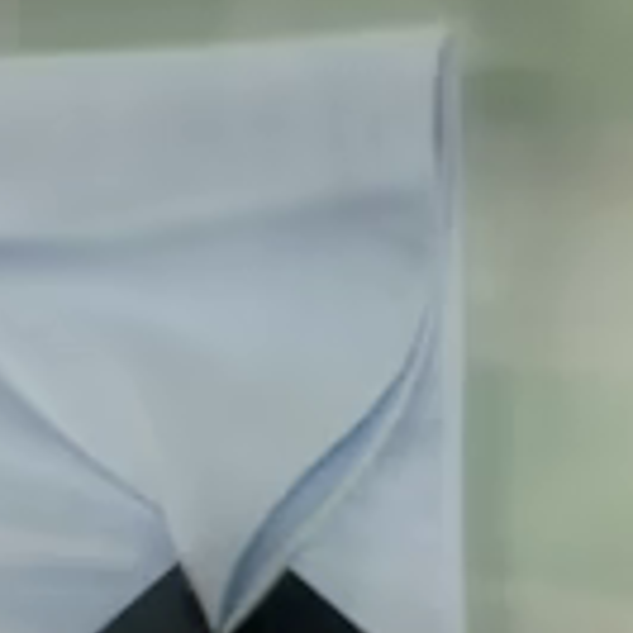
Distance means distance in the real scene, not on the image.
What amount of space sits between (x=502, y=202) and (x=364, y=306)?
1.22 inches

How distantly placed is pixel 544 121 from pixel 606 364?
0.139ft

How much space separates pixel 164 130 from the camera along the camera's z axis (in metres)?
0.20

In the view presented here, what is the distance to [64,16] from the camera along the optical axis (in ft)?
0.65

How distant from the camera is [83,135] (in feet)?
0.66

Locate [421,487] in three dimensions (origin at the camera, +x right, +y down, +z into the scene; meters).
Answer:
(0.020, 0.032, 0.206)

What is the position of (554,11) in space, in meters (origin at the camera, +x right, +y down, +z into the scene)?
(0.036, -0.047, 0.174)

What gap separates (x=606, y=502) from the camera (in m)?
0.20

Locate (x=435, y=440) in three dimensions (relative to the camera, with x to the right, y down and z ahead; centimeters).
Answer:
(2.2, 2.3, 20.3)

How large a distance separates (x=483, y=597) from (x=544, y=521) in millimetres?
21

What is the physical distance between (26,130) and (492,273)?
9.0 centimetres

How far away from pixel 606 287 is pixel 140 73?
8.9cm

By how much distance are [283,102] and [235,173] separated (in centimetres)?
1.5

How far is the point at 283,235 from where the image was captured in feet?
0.65

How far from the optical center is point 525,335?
0.631 feet

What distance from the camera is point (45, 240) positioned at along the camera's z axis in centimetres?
20.8

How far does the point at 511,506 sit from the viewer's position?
0.670ft

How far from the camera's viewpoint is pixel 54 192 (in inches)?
8.07
